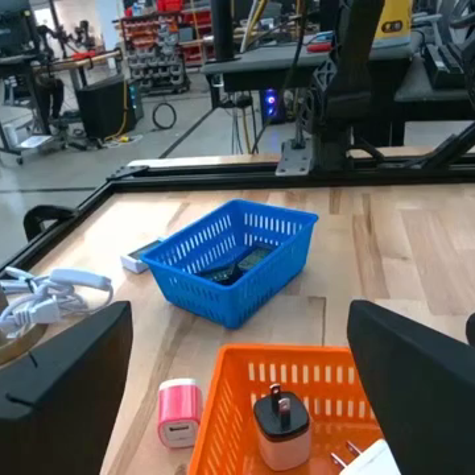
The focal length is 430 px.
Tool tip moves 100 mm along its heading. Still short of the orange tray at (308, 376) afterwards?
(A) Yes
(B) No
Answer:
A
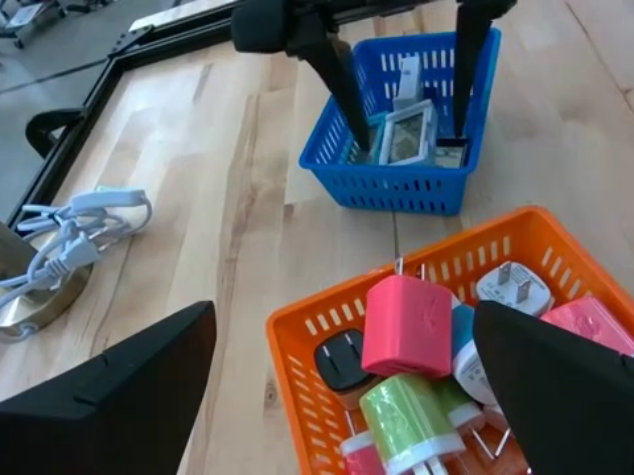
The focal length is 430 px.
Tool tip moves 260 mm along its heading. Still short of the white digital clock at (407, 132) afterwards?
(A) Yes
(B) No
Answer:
B
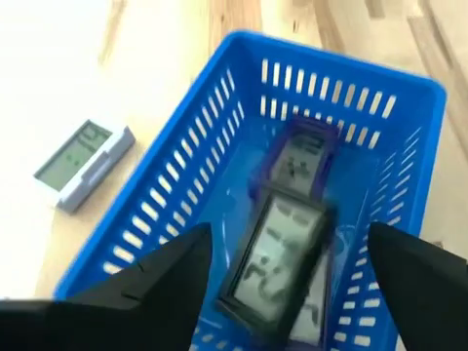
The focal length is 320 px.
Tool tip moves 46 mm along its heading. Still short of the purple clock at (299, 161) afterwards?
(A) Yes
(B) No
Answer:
A
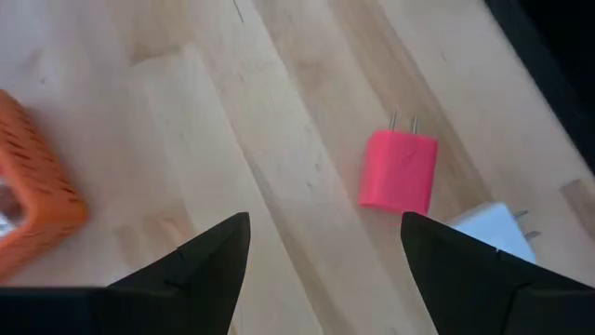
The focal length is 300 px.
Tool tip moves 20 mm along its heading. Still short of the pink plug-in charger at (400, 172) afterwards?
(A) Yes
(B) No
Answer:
A
